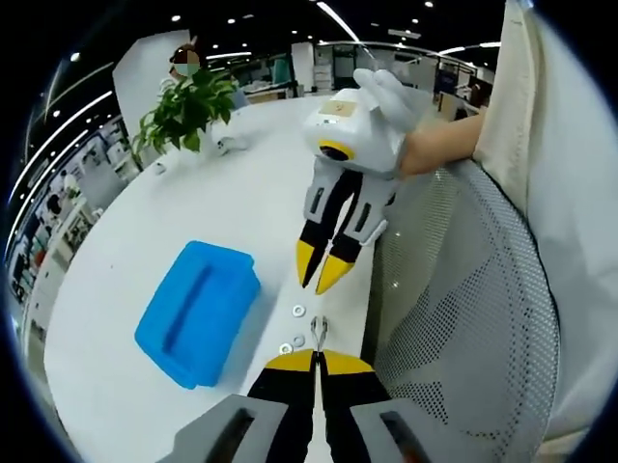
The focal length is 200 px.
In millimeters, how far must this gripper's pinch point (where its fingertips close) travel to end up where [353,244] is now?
93

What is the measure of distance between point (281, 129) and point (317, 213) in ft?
2.178

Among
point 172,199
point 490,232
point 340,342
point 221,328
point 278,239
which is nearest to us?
point 490,232

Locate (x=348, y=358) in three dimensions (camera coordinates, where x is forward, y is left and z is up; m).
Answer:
(0.095, -0.014, -0.055)

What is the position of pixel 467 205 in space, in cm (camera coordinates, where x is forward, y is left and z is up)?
(18.0, -16.4, 5.1)

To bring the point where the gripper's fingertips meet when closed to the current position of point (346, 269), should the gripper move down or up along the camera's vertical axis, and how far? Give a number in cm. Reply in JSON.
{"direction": "up", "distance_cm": 4.2}

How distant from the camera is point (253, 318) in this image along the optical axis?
233 mm

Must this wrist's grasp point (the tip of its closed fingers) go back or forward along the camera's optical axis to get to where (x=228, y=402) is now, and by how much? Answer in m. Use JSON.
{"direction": "back", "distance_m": 0.066}

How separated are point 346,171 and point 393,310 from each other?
0.603ft

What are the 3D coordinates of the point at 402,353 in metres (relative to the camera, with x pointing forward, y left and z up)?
(0.205, -0.097, -0.121)

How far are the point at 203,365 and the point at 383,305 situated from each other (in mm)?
234

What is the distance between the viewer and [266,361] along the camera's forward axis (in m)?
0.199

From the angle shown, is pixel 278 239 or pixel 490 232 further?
pixel 278 239

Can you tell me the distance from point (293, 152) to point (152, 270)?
45.4cm

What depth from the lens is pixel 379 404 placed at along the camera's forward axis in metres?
0.053

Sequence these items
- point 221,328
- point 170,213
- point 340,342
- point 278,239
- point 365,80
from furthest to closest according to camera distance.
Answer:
point 170,213, point 278,239, point 340,342, point 221,328, point 365,80

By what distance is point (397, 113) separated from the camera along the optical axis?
97mm

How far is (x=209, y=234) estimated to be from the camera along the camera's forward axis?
335mm

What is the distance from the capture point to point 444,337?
6.96 inches

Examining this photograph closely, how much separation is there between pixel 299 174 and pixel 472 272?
388mm

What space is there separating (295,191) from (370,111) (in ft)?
0.974

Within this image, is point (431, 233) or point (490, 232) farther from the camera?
point (431, 233)

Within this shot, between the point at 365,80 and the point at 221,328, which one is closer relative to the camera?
the point at 365,80

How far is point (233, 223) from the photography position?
13.65 inches

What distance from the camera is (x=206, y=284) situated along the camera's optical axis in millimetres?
264

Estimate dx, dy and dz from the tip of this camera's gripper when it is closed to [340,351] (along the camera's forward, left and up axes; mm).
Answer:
(86, -18, -50)

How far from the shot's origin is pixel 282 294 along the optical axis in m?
0.252
